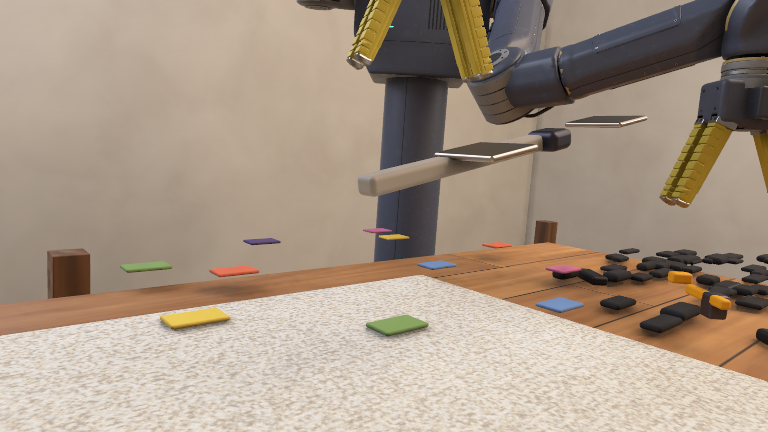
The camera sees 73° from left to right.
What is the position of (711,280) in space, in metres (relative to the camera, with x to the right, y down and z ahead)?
(0.493, 0.097, 0.784)

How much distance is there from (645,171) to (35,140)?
3059 mm

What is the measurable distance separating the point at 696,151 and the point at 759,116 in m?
0.071

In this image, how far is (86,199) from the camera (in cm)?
188.4

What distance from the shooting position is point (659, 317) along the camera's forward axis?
0.573m

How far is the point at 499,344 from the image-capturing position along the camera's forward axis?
43.4 centimetres

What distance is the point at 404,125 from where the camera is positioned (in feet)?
3.877

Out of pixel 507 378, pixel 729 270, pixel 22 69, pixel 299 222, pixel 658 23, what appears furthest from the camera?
pixel 729 270

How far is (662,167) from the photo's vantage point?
9.980 ft

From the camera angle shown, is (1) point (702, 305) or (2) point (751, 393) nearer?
(2) point (751, 393)

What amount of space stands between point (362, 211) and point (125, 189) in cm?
115.9

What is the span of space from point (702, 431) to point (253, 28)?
2.239m

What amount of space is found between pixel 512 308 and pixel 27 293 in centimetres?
186.9

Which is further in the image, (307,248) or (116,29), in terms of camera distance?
(307,248)

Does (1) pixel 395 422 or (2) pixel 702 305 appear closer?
(1) pixel 395 422

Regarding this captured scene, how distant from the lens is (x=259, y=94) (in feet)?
7.440

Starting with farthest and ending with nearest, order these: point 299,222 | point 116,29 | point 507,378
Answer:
point 299,222 → point 116,29 → point 507,378

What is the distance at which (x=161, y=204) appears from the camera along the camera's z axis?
2059 millimetres

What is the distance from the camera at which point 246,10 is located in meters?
2.179

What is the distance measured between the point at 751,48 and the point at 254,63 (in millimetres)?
1960

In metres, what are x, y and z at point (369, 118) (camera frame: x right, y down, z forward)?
(-0.075, -0.502, 2.682)

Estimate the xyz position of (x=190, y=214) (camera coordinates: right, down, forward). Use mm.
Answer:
(-795, -6, 2140)

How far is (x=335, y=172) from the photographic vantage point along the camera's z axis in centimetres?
258.8
